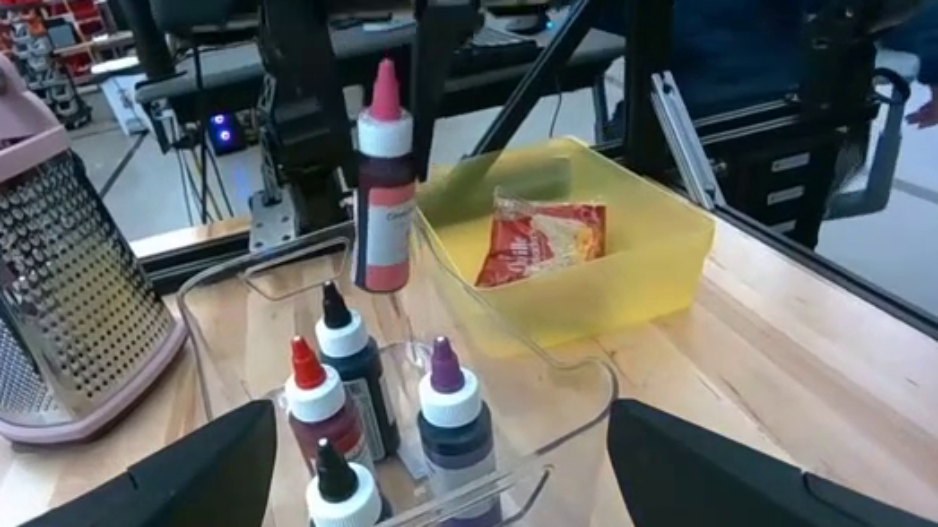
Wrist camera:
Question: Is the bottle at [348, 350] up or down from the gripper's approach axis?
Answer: down

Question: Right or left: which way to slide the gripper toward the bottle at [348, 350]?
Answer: left

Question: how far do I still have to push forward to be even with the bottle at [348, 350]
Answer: 7.6 in

